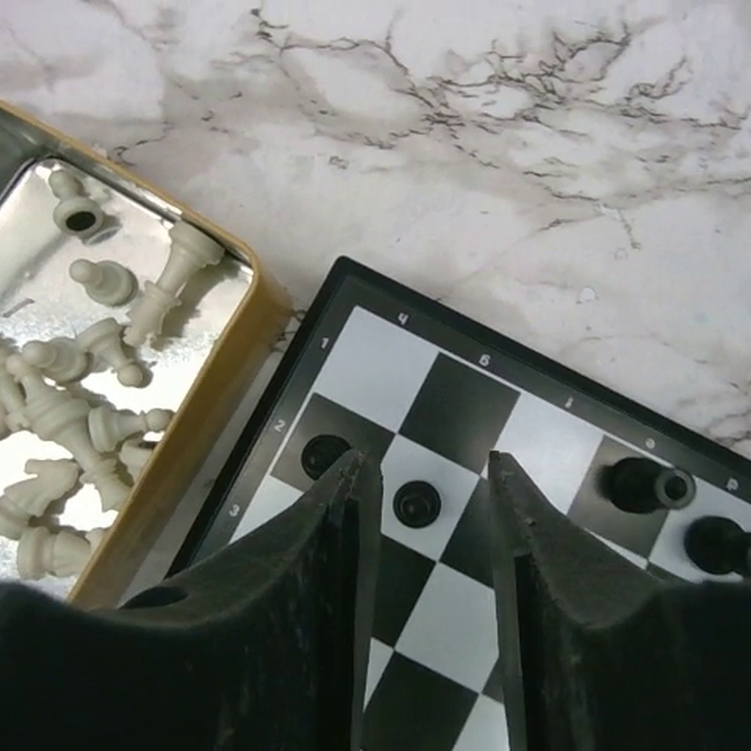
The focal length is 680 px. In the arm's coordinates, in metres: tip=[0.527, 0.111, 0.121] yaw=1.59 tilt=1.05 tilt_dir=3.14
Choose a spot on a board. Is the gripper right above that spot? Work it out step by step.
Board: pixel (399, 379)
Where the gripper would land: (432, 477)
Offset right in the image ≈ -0.011 m
Offset up in the image ≈ 0.033 m
Image right, in the arm's axes = (cos(yaw), sin(yaw)) = (cos(1.59), sin(1.59)) = (-0.019, 1.000)
Image up, in the arm's axes = (-sin(yaw), cos(yaw)) = (-1.000, -0.019)
Move = offset right · image right + offset up · image up = -0.011 · (-0.019, 1.000) + 0.033 · (-1.000, -0.019) = (-0.033, -0.012) m
New position = tip + move = (0.527, 0.111) + (-0.033, -0.012) = (0.494, 0.099) m
Length of the move = √((-0.033)² + (-0.012)²) = 0.035 m
Lined up (within 0.02 m)? 0.035 ≥ 0.02, so no
